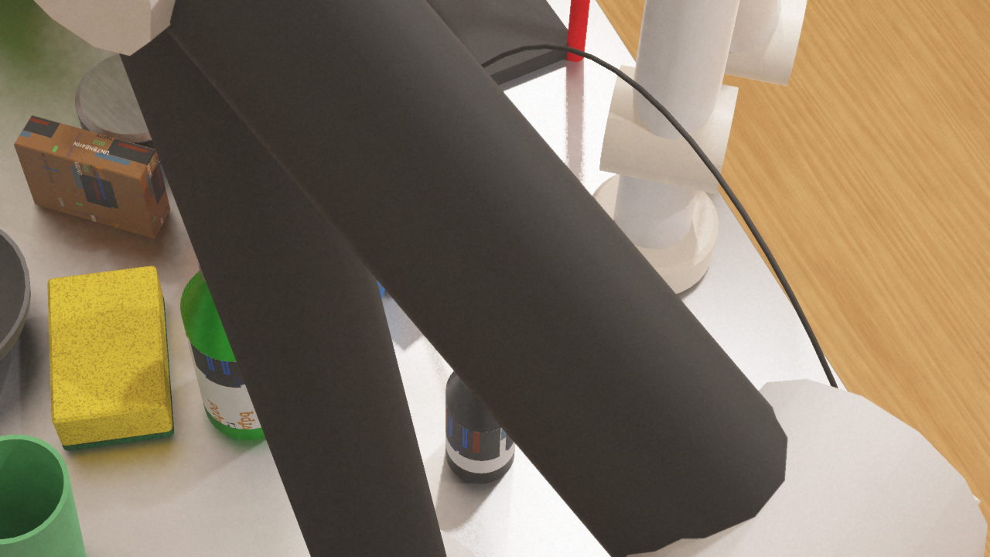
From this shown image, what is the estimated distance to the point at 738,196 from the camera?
2.158m

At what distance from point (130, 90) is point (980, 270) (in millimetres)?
1279

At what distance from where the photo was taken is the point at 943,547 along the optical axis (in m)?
0.466

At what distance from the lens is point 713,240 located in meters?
1.124

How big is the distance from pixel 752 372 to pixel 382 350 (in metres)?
0.483

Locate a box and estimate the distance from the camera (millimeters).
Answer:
(93, 176), 1110 millimeters

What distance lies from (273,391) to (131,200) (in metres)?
0.490

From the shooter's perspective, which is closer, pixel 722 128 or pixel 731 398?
pixel 731 398

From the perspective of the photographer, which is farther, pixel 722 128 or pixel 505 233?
pixel 722 128

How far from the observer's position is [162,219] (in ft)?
3.789

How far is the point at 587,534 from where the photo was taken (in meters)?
1.038

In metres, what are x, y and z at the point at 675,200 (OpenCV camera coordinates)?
(0.117, -0.050, 1.071)

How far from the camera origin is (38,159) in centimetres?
111.4

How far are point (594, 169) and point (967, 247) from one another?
1.070 meters

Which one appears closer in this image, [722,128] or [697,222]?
[722,128]

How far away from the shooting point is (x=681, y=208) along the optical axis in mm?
1083

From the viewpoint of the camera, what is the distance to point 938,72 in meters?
2.283

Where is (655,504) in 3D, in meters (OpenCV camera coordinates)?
(0.044, 0.063, 0.459)
